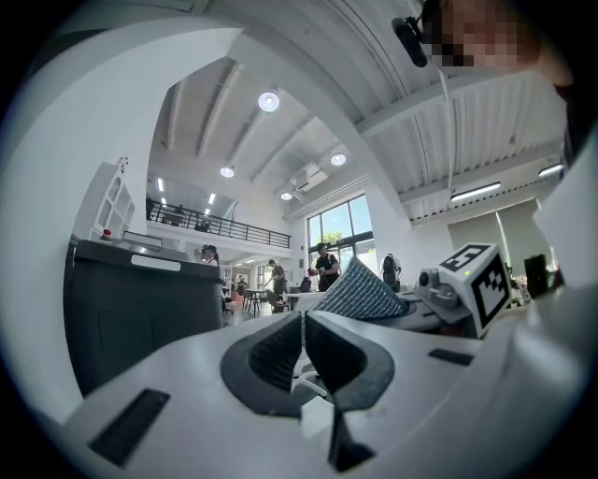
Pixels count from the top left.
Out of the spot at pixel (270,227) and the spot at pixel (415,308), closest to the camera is the spot at pixel (415,308).
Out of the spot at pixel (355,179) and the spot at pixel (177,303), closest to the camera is the spot at pixel (177,303).
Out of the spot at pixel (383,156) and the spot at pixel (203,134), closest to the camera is the spot at pixel (383,156).
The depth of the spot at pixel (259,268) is six hundred thirty-one centimetres.
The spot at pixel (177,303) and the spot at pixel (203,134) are five hundred ninety-six centimetres apart.
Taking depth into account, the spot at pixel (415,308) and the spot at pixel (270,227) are seven hundred thirteen centimetres apart.
